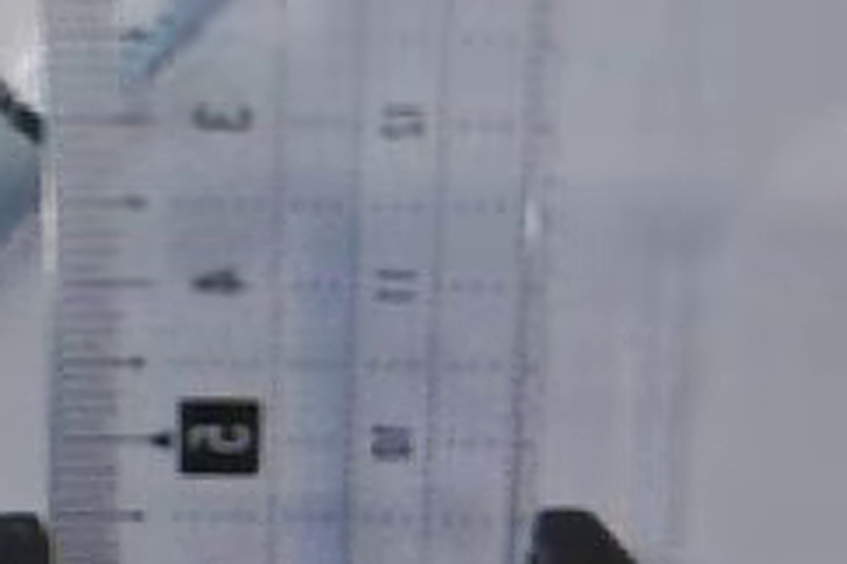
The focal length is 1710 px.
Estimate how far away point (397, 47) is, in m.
0.109
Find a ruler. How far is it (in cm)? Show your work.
Pixel: (292, 243)
Edges: (57, 290), (533, 290)
Size in the image = 533 - 57 = 476 px
Physical size ~ 3.1 cm
Depth = focal length * physical size / size in the image = 1710 * 3.1 / 476 = 11.1 cm
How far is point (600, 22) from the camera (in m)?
0.136
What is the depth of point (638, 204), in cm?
14.1
